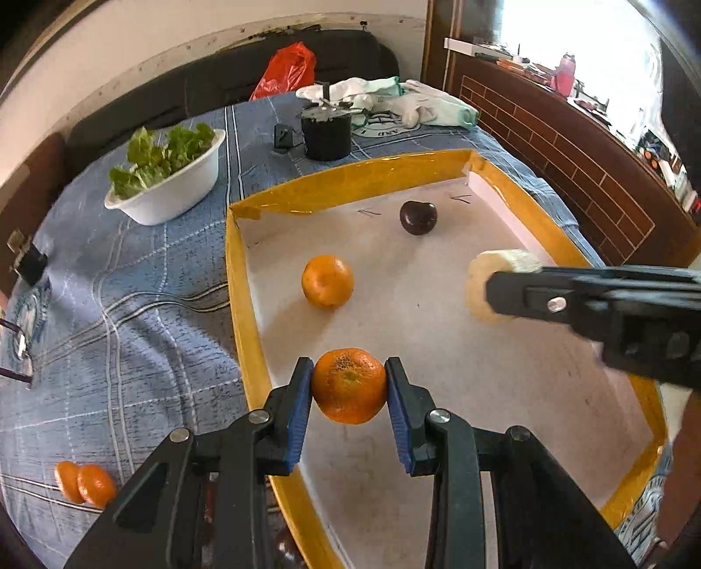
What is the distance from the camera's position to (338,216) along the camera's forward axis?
0.724 ft

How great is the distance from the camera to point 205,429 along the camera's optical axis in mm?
138

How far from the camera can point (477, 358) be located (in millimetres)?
156

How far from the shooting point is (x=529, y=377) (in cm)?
14.5

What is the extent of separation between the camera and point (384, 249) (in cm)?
20.2

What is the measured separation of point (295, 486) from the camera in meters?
0.104

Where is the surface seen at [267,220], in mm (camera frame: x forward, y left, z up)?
(203, 65, 59)

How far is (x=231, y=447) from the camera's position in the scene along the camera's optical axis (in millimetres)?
62

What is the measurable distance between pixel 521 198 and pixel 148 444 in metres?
0.348

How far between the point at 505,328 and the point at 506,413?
5.9 centimetres

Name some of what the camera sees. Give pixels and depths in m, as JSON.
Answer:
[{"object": "black pot", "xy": [327, 131], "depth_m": 0.253}, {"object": "blue checked tablecloth", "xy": [132, 307], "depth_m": 0.160}, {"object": "yellow-rimmed tray", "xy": [239, 280], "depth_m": 0.162}, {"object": "dark plum", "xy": [419, 217], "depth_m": 0.196}]

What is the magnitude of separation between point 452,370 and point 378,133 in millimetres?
312

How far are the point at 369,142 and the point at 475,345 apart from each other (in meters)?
0.277

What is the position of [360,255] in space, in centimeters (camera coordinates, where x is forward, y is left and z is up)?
(20.0, -0.8, 2.9)

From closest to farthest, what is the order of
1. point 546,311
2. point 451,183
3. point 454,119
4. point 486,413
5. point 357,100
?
point 546,311 → point 486,413 → point 451,183 → point 454,119 → point 357,100

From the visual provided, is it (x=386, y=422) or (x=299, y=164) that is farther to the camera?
(x=299, y=164)

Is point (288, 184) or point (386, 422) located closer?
point (386, 422)

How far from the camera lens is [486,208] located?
8.92 inches
